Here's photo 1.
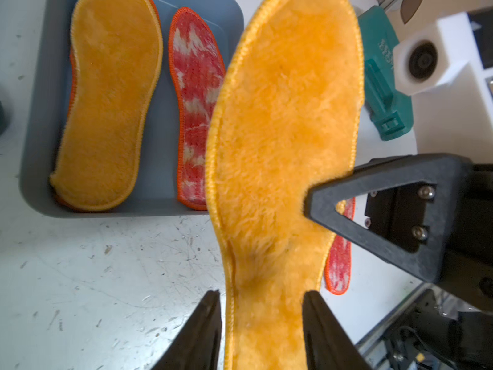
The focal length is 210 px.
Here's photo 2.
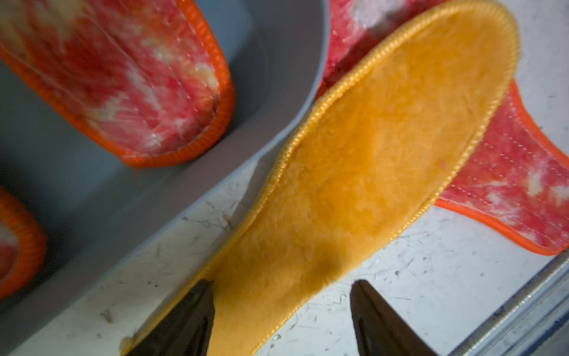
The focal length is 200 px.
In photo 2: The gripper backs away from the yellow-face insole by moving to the left.
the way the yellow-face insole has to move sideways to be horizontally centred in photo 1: right.
